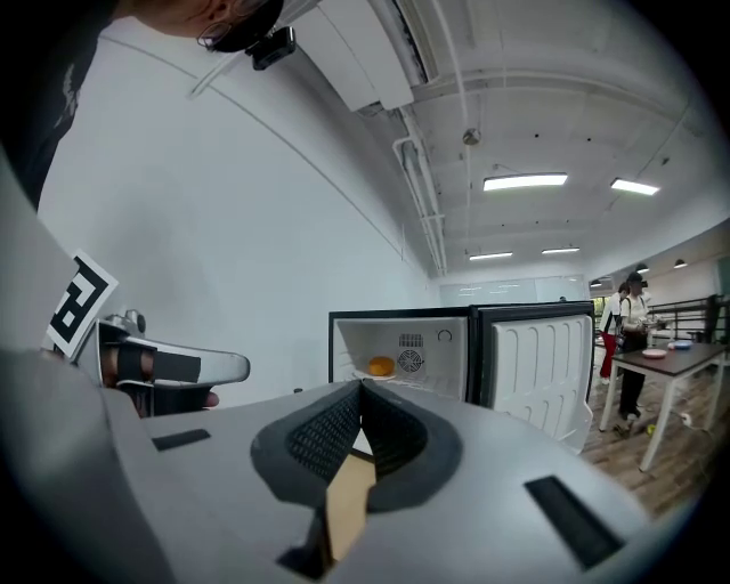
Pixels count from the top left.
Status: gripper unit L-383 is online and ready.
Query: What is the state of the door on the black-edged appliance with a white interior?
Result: The door is wide open.
Query: Say the depth of the spot at pixel (303, 238).
Result: 2.6 ft
Query: Which sits in front relative to the camera, the orange at (381, 366) or the spot at pixel (494, 167)?
Result: the orange at (381, 366)
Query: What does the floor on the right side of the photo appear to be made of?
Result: The floor appears to be made of wood or a wood-look material.
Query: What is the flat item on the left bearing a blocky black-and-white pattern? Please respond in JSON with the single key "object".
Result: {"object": "fiducial marker"}
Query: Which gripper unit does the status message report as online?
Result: Unit L-383
Query: What is the depth value of the spot at pixel (489, 266)?
Result: 13.2 ft
